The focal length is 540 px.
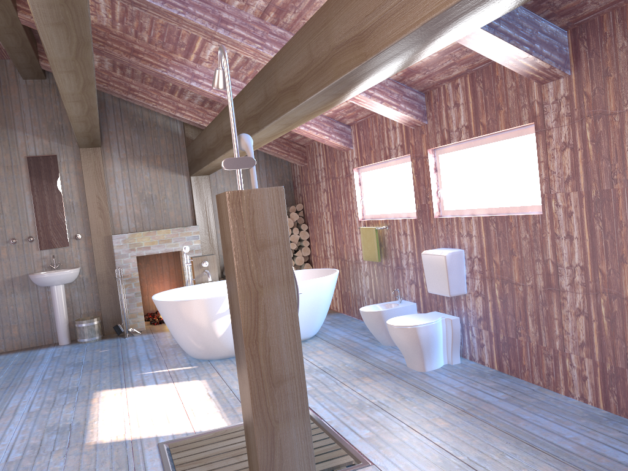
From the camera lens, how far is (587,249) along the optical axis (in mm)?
3156

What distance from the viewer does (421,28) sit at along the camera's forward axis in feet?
6.57

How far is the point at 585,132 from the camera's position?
121 inches

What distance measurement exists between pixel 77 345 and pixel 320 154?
3840 millimetres

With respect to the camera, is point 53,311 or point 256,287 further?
point 53,311

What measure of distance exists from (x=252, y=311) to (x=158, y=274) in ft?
21.8

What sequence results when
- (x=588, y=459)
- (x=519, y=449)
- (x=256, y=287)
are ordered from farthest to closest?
(x=519, y=449) > (x=588, y=459) > (x=256, y=287)

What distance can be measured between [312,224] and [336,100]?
441cm

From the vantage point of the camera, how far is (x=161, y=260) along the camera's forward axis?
8.62m

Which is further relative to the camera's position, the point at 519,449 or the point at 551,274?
the point at 551,274

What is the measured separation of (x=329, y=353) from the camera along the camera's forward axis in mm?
5068

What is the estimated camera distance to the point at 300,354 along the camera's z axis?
2415 mm

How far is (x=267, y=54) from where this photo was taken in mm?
4089

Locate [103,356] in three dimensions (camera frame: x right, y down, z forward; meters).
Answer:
(-2.31, 1.33, 5.97)

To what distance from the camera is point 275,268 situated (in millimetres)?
2371

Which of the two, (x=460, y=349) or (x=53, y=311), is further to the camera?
(x=53, y=311)

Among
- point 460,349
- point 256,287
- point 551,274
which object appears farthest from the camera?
point 460,349

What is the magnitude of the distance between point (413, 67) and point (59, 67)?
248cm

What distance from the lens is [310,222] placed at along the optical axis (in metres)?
7.62

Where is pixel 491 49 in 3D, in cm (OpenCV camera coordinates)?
(101, -105, 308)

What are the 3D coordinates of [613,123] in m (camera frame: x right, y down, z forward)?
(1.59, -0.60, 2.89)

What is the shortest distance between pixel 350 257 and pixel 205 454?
358cm

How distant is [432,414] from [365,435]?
48 cm
